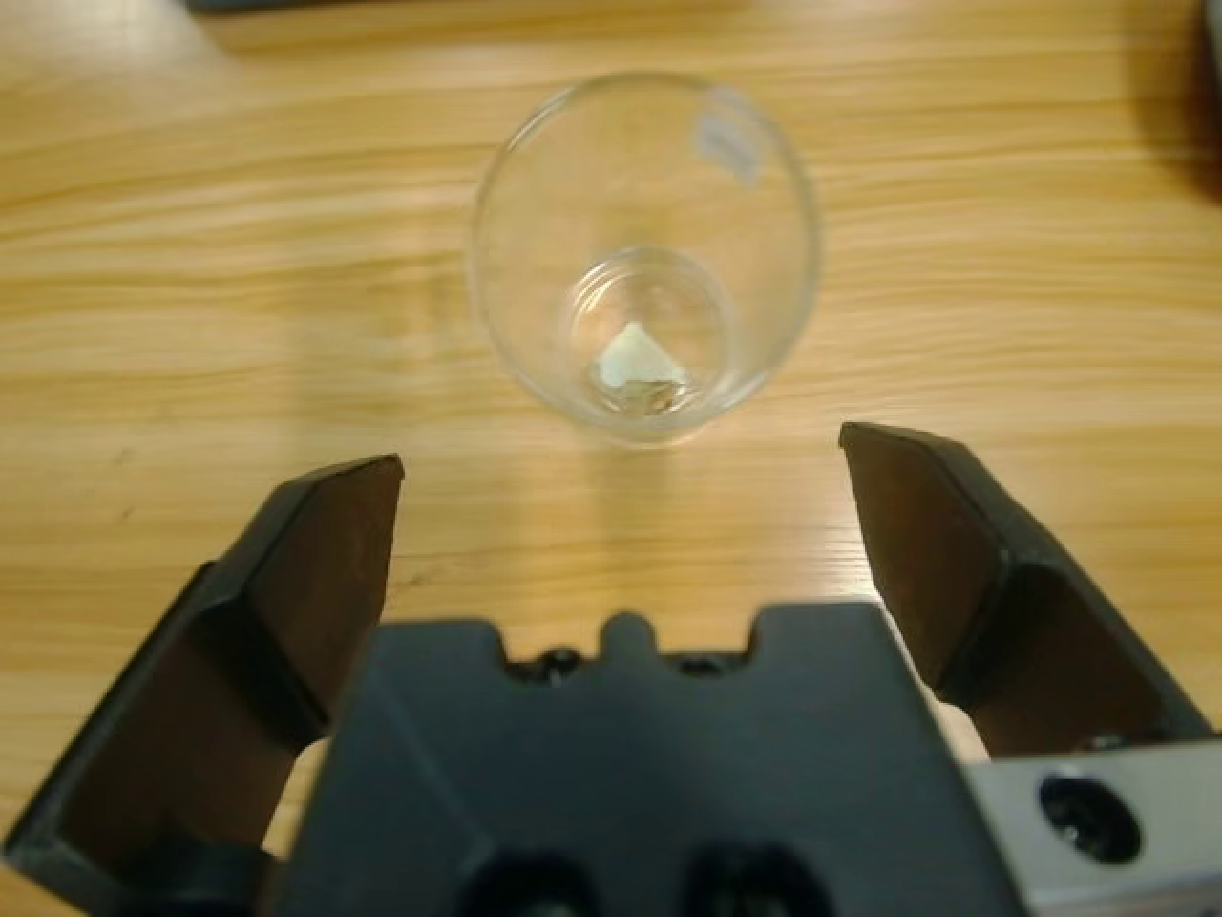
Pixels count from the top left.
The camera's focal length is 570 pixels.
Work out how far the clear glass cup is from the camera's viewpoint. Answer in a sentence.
It's 19.6 cm away.
